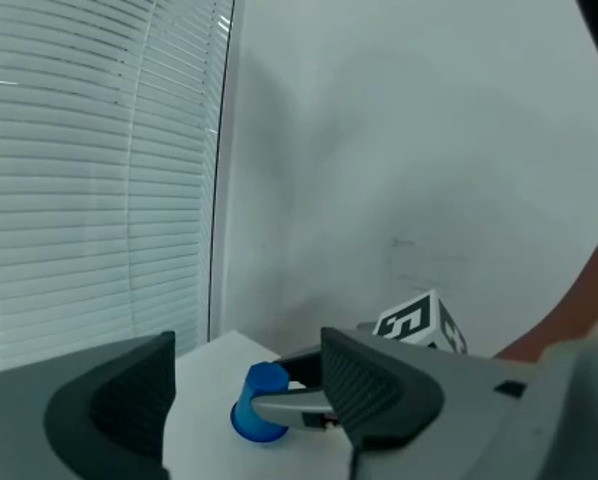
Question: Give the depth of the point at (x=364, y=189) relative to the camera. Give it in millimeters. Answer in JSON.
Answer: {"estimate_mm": 506}

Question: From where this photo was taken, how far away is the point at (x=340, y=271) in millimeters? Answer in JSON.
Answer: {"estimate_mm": 559}

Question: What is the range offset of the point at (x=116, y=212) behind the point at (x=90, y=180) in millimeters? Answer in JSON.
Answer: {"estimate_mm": 44}

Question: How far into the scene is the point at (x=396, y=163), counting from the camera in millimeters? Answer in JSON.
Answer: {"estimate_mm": 471}

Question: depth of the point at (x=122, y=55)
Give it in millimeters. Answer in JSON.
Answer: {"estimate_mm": 186}

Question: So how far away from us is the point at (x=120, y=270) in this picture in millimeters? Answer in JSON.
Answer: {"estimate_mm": 269}

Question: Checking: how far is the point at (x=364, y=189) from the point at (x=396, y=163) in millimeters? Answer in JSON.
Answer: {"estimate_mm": 92}

